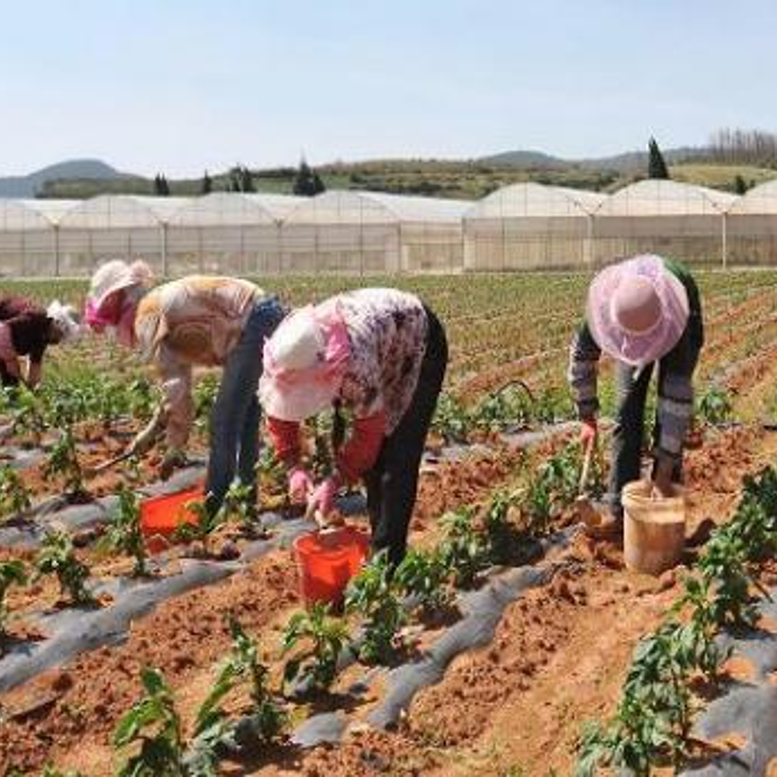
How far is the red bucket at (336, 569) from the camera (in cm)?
488.3
